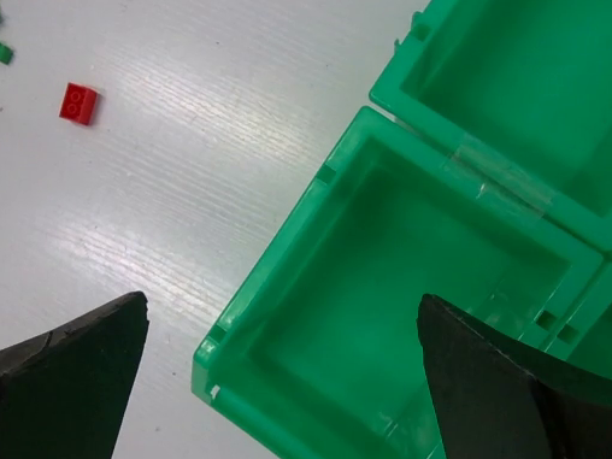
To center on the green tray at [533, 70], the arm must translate right.
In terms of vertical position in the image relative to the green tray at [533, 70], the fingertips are further down.
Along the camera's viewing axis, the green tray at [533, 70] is 264 millimeters out.
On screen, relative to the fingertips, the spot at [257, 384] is lower.
